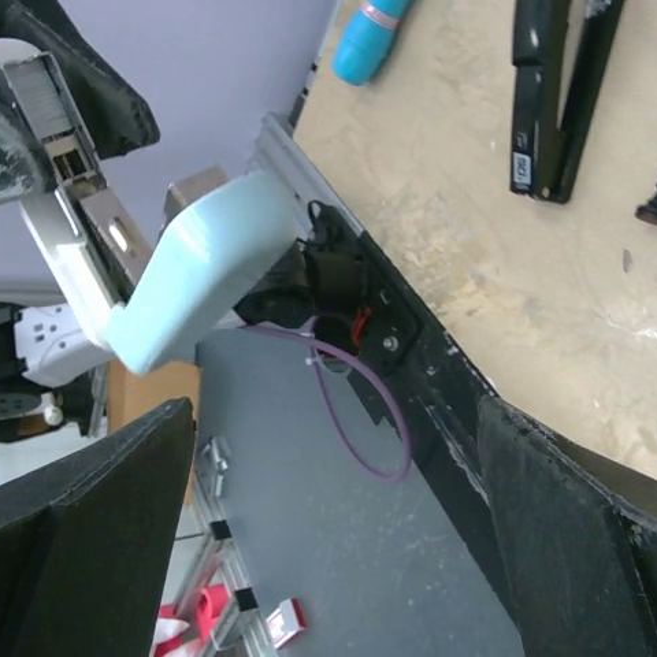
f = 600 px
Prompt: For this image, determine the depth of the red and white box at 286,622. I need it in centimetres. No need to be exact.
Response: 70 centimeters

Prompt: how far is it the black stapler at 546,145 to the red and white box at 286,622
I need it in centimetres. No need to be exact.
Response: 59 centimeters

